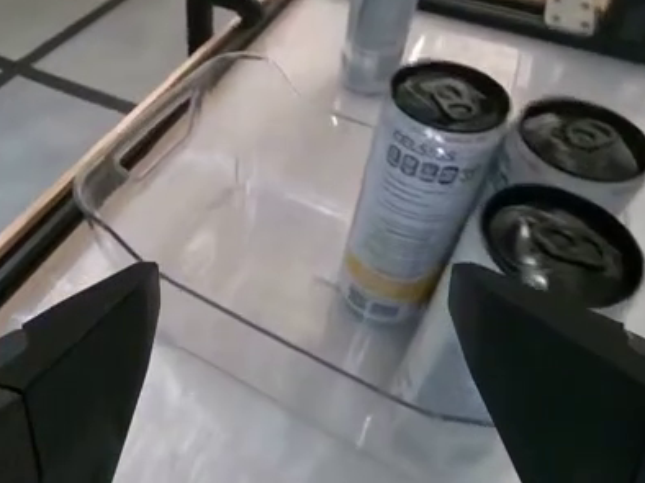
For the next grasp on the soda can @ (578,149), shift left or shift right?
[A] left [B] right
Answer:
[B]
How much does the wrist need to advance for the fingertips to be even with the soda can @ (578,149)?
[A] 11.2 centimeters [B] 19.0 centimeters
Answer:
[A]
